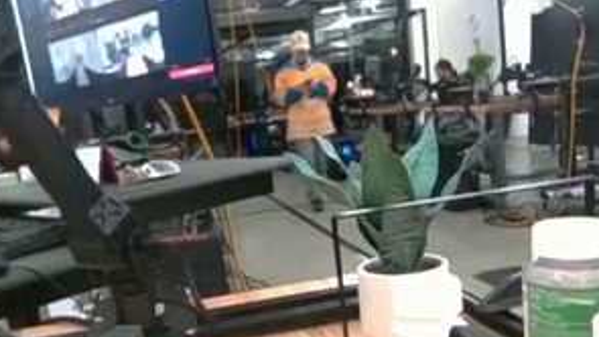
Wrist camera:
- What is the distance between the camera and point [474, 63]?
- 479.2 cm or so.
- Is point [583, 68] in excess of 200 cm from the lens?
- yes
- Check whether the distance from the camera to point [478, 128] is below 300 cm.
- no
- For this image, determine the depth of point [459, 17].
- Close to 505.6 cm.
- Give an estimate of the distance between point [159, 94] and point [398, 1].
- That's roughly 414.4 cm.
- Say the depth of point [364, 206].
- Around 64.4 cm.
